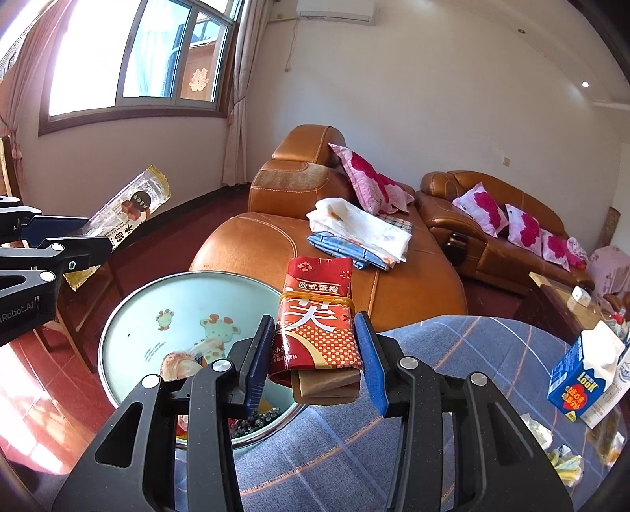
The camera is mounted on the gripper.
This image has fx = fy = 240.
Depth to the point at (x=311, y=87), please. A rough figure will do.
2.02 meters
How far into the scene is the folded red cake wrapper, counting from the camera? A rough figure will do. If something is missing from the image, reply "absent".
0.12 meters
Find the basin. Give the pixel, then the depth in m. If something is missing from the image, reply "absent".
(x=185, y=299), 0.28 meters
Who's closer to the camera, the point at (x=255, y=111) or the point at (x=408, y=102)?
the point at (x=408, y=102)
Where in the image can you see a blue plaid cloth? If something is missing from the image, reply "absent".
(x=458, y=351)
